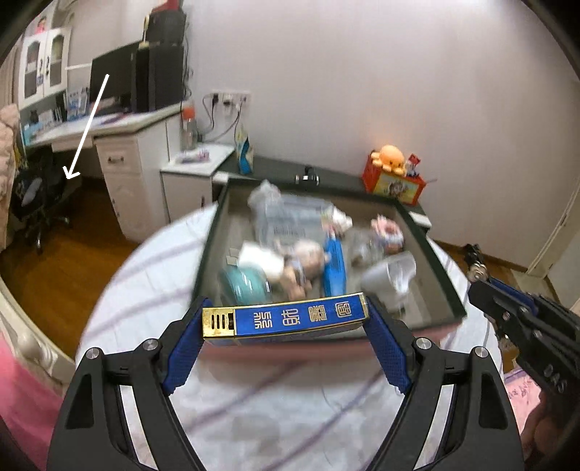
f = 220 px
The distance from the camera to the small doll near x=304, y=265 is 22.1 centimeters.
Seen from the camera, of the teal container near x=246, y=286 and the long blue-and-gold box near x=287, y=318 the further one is the teal container.
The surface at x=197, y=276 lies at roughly 17.8 centimeters from the camera.
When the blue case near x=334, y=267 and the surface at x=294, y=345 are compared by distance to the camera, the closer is the surface at x=294, y=345.
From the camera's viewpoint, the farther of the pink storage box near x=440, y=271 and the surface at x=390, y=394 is the pink storage box near x=440, y=271.
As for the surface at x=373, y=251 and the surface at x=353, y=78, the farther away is the surface at x=353, y=78.
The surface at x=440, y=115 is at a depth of 94.2 centimeters.
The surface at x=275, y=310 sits 10.1 centimeters from the camera.
